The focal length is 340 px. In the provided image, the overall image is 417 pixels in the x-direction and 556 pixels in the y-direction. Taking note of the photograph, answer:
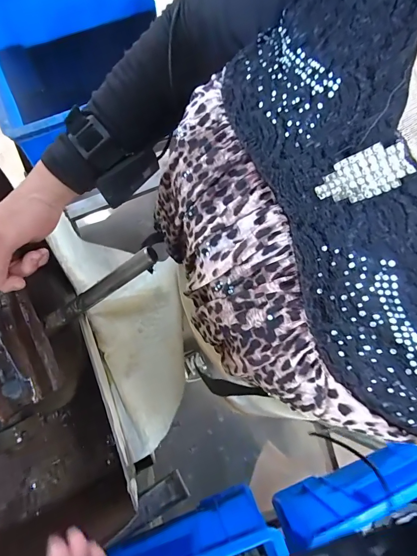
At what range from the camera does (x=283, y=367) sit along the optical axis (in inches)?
8.04

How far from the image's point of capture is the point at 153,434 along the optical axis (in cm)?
47.3

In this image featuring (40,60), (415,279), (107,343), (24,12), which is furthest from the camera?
(40,60)

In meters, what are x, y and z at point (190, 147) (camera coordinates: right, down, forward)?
(-0.013, -0.090, 0.232)

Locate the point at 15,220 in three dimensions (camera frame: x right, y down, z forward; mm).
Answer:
(-186, -56, 309)

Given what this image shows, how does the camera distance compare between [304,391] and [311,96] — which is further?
[304,391]

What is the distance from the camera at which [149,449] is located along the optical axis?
46.0cm

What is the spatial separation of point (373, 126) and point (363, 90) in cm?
1.8

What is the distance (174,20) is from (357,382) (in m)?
0.314

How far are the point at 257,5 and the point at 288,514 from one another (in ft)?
1.973

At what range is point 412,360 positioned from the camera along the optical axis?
182 millimetres

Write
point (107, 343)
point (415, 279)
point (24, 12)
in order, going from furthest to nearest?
point (24, 12), point (107, 343), point (415, 279)

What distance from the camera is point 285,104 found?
0.197 meters

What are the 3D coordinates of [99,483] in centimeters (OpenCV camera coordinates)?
(-16.1, 29.7, 50.3)

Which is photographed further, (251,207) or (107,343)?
(107,343)

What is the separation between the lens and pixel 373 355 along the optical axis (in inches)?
7.36

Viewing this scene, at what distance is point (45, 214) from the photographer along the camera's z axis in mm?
336

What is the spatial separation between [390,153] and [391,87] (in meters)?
0.031

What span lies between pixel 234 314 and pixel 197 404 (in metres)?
1.065

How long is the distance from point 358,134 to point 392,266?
65 millimetres

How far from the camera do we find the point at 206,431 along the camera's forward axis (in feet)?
3.834

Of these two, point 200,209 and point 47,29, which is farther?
point 47,29

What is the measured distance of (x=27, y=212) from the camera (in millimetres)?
316
